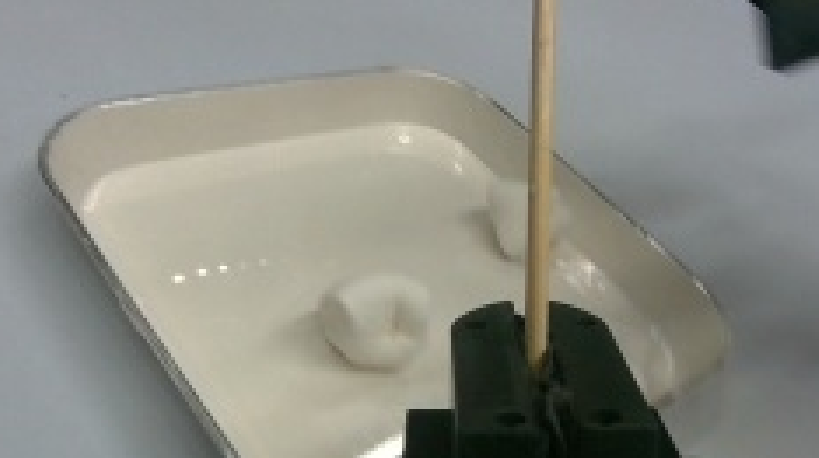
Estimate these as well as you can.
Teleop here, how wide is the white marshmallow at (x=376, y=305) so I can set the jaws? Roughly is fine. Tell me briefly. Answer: 3 centimetres or so.
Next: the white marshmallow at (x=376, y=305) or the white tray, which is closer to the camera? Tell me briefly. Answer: The white marshmallow, by the look of it.
